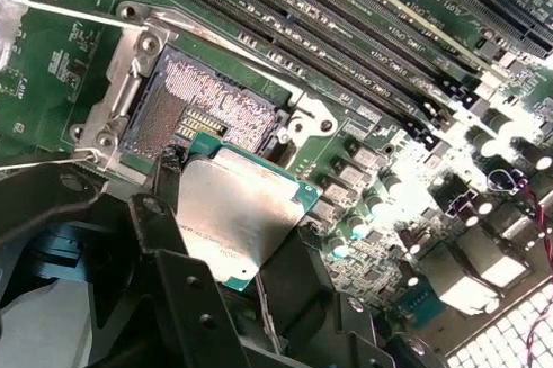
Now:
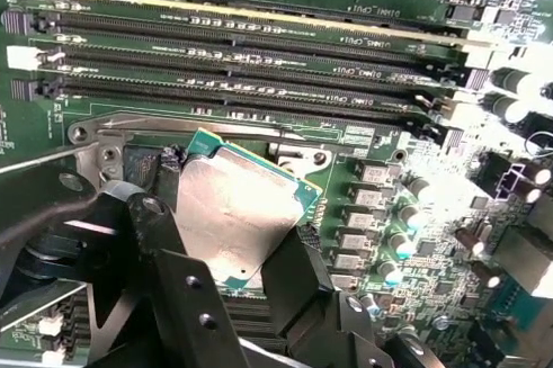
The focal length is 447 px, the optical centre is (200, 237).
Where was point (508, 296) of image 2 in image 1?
[416, 298]
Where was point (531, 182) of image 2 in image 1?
[473, 211]
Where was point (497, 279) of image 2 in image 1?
[416, 280]
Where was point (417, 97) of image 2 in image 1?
[425, 104]
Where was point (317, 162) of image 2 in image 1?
[322, 128]
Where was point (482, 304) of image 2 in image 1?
[394, 299]
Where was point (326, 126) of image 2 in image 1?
[344, 99]
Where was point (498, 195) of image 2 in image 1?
[448, 211]
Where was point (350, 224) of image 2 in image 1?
[327, 193]
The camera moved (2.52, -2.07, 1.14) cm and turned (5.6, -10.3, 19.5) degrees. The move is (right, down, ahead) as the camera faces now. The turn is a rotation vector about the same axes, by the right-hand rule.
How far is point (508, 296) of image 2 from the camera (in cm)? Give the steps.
In image 1: (416, 298)
Lens distortion: small
With the camera's turn undone = (416, 298) rotated by (-5.6, 10.3, -19.5) degrees = (545, 251)
Disparity in y = 251 − 296 = -45 px
Pixels from centre = 251 − 237 = 14 px
Depth = (focal length × move down − pixels from centre × move ahead) / disparity = (447 × (-2.07) − 14 × 1.14) / (-45) = (-925.29 − 15.96) / (-45) = -941.25 / (-45) = 20.9 cm
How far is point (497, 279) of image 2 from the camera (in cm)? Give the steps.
In image 1: (416, 280)
Lens distortion: small
With the camera's turn undone = (416, 280) rotated by (-5.6, 10.3, -19.5) degrees = (536, 232)
Disparity in y = 232 − 279 = -47 px
Pixels from centre = 232 − 237 = -5 px
Depth = (focal length × move down − pixels from centre × move ahead) / disparity = (447 × (-2.07) − (-5) × 1.14) / (-47) = (-925.29 − (-5.7)) / (-47) = -919.59 / (-47) = 19.6 cm
